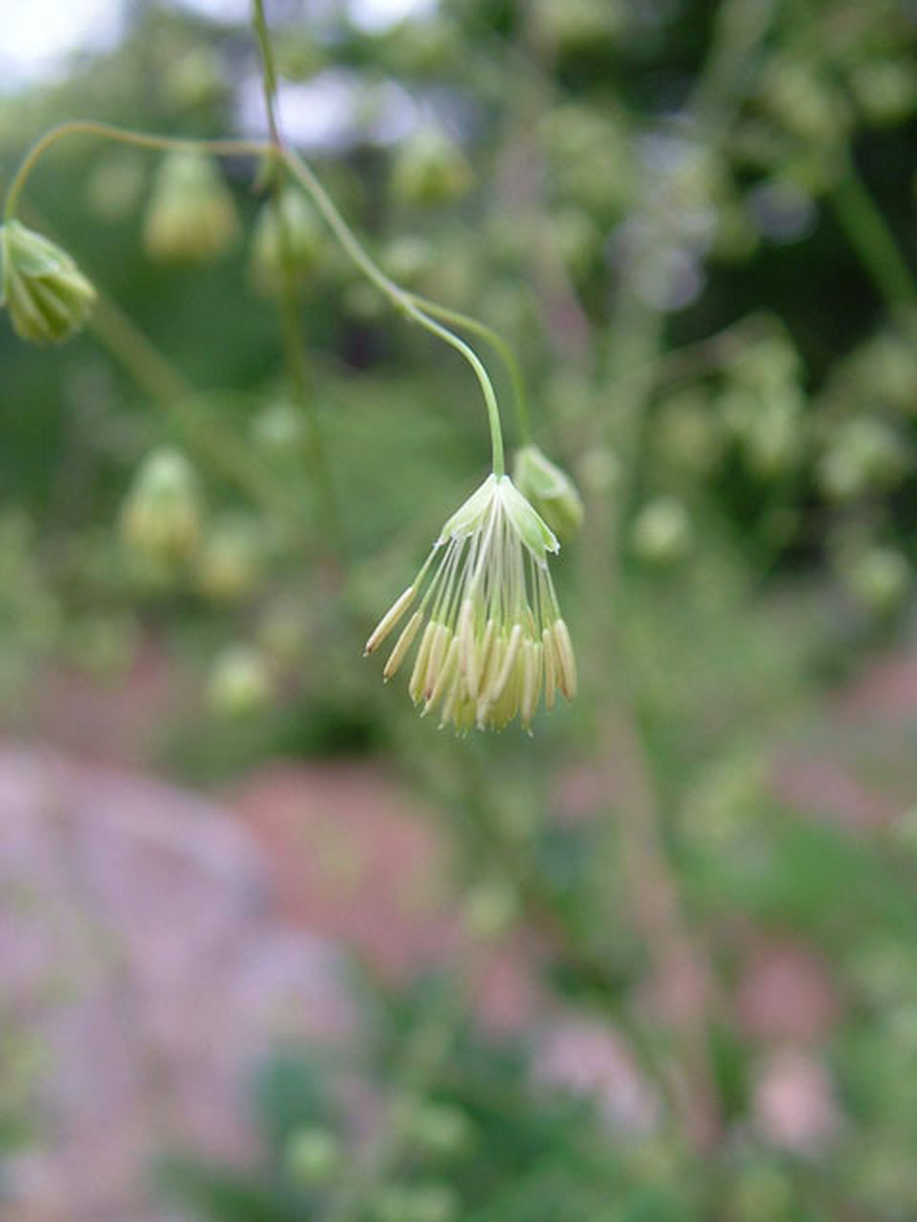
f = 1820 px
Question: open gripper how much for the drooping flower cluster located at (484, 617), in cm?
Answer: 0.7 centimetres

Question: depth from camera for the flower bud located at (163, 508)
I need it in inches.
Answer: 4.2 inches

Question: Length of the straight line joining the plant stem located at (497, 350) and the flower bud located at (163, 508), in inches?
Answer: 1.2 inches

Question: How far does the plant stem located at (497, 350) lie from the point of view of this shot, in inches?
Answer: 3.4 inches

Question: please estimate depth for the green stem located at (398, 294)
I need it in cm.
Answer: 7.9 centimetres

